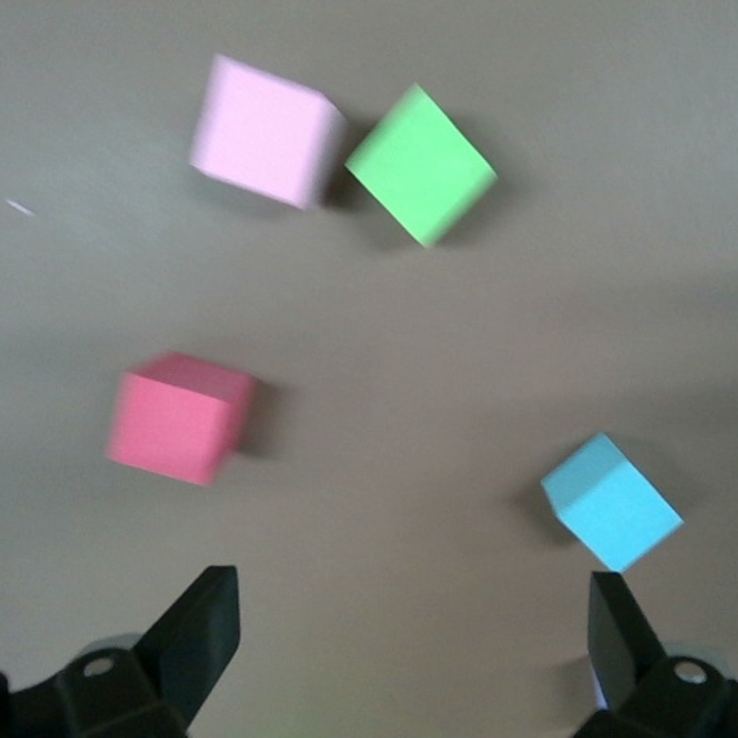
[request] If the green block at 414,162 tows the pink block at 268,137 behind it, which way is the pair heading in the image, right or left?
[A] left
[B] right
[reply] B
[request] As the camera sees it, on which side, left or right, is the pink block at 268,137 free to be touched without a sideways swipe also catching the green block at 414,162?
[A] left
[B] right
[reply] A
